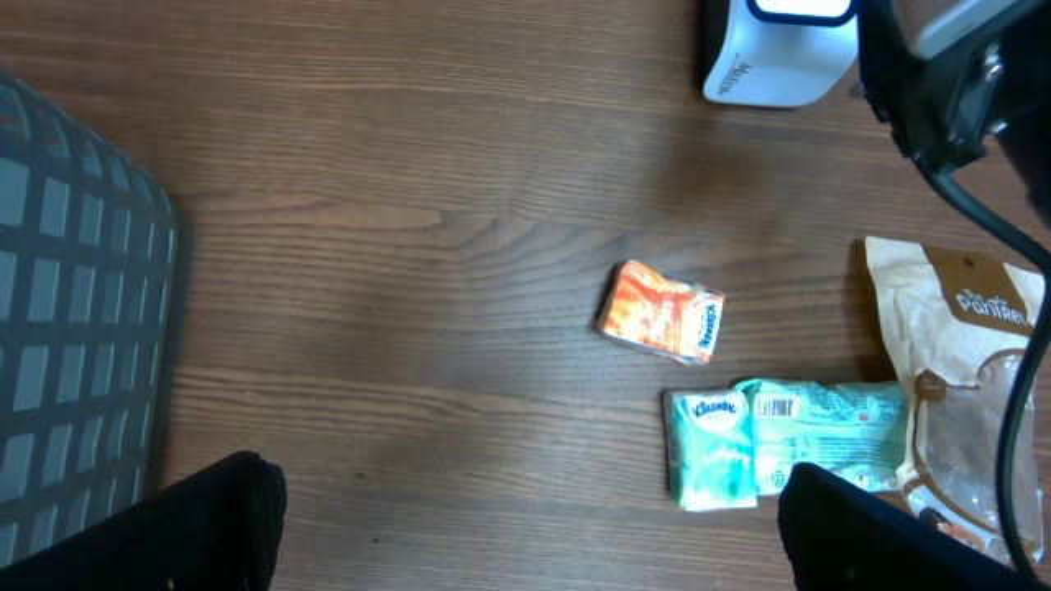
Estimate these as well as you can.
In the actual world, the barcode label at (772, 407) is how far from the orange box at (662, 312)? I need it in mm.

Just about 99 millimetres.

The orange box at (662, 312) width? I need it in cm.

5.0 centimetres wide.

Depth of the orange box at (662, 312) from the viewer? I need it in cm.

I'd estimate 34.9 centimetres.

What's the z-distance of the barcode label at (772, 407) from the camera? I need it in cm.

I'd say 35.5 centimetres.

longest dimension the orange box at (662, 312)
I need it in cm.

My estimate is 7.5 centimetres.

